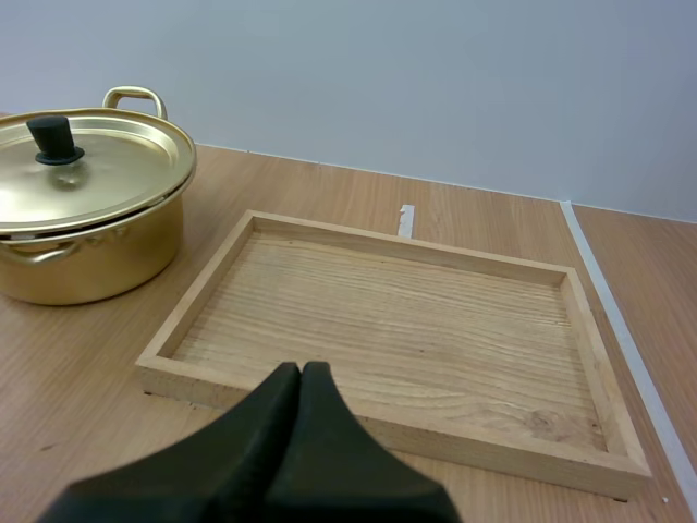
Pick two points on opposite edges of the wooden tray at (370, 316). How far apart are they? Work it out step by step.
Real span ≈ 26.1 cm
Edge pixels: (185, 294), (617, 389)
Span in the image = √((617 − 185)² + (389 − 294)²) = 442 px
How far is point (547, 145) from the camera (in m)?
0.415
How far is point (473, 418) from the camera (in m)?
0.231
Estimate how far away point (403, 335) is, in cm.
27.3
